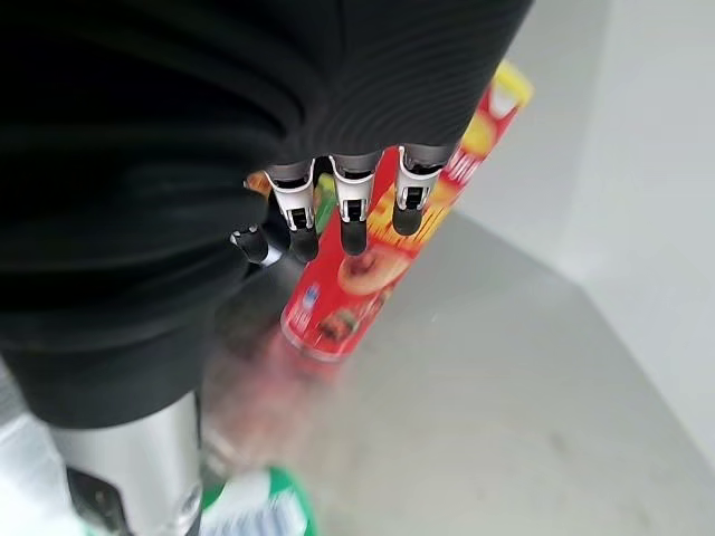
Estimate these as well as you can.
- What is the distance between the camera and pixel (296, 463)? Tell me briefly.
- Its depth is about 201 millimeters.
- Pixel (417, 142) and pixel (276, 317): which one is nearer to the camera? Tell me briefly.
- The nearer one is pixel (417, 142).
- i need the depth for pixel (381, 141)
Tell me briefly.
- Close to 84 millimeters.
